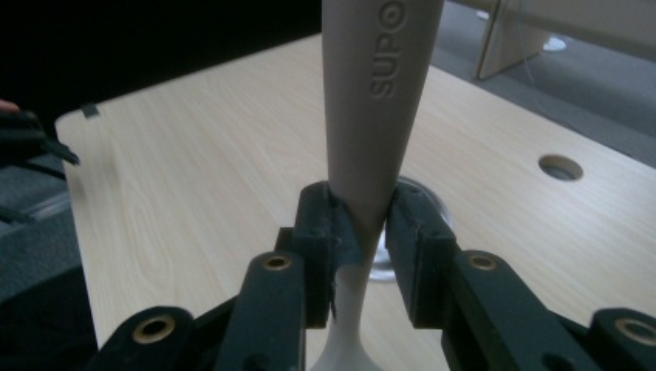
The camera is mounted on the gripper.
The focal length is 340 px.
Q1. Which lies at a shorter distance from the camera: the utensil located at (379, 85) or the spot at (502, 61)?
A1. The utensil located at (379, 85).

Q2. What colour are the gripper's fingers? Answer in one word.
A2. Black

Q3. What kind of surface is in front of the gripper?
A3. A light wooden table

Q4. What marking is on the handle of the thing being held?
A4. The raised letters SUPOR, partly cut off

